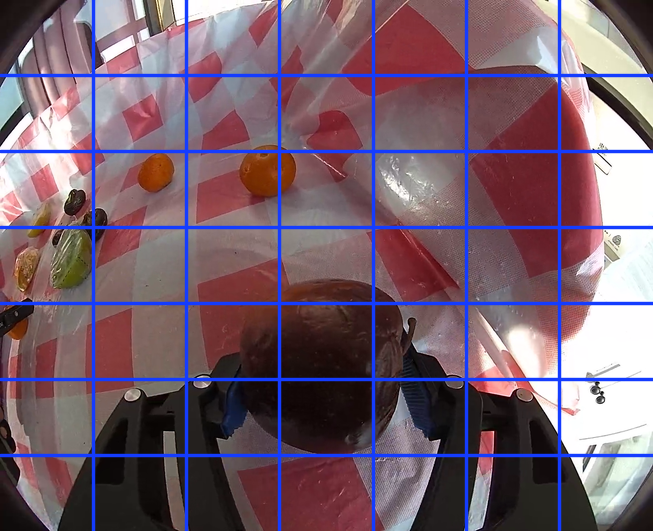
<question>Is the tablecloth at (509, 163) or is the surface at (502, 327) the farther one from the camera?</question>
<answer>the surface at (502, 327)</answer>
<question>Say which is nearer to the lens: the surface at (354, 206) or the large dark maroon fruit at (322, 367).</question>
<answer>the large dark maroon fruit at (322, 367)</answer>
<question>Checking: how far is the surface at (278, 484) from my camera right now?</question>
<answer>0.086 metres</answer>
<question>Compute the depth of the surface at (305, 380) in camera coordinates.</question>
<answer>0.071 metres</answer>
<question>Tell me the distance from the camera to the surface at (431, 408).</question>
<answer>0.069 metres</answer>
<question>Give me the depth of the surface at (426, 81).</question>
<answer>0.077 metres</answer>
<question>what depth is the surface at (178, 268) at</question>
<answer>0.150 metres</answer>
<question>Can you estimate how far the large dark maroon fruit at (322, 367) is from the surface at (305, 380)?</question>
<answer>0.007 metres</answer>
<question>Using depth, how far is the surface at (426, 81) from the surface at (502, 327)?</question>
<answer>0.117 metres</answer>
